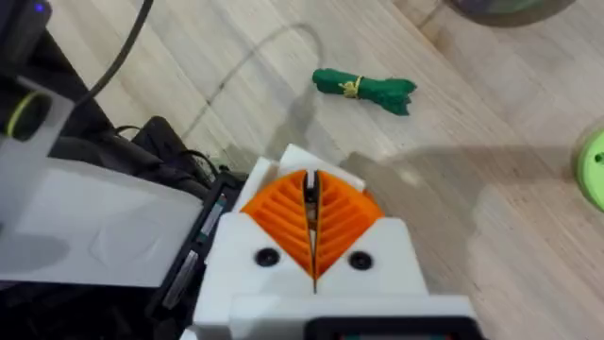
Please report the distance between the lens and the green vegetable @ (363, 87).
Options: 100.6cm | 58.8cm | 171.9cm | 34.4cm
34.4cm
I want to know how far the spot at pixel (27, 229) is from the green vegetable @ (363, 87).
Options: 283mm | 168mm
283mm
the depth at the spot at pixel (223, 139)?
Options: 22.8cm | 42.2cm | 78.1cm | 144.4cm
42.2cm
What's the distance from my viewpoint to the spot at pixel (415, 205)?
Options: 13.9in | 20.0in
13.9in
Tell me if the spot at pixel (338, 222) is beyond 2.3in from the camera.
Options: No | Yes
Yes
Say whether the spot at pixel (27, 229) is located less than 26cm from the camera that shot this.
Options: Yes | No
Yes
